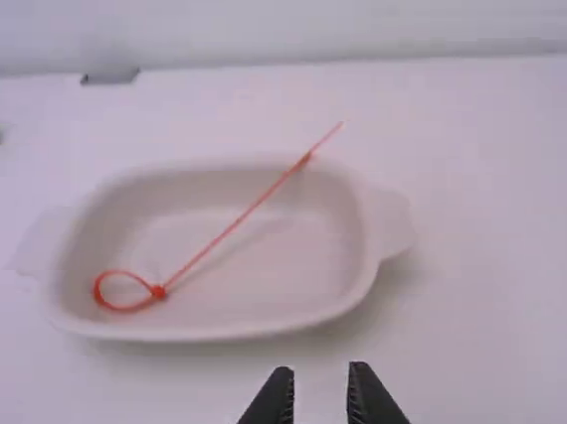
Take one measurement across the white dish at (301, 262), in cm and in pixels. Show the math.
Actual span: about 21.9 cm
Opposite edges: (44, 272), (411, 228)
Span in pixels = sqrt((411 - 44)^2 + (272 - 228)^2) = 370 px
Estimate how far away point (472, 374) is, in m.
0.217
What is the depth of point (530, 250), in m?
0.276
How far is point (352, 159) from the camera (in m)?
0.351
